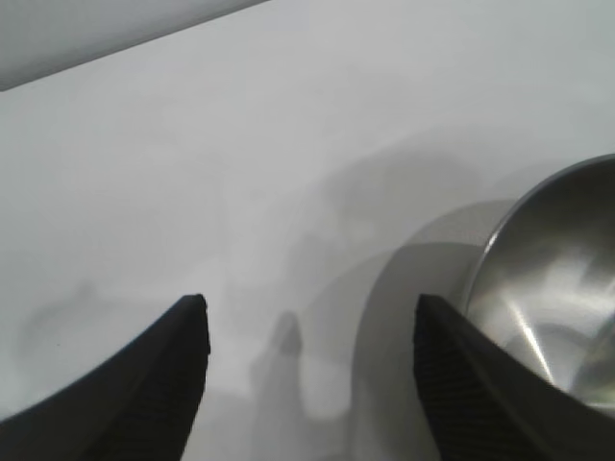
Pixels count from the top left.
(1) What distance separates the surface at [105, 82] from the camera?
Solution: I'd say 28.1 centimetres.
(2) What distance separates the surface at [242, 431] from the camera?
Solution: I'd say 24.1 centimetres.
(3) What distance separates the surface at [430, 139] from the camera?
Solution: I'd say 31.6 centimetres.
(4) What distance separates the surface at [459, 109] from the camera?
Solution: I'd say 32.9 centimetres.
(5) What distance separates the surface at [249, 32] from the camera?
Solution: I'd say 31.3 centimetres.
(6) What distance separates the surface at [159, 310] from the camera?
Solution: I'd say 24.9 centimetres.
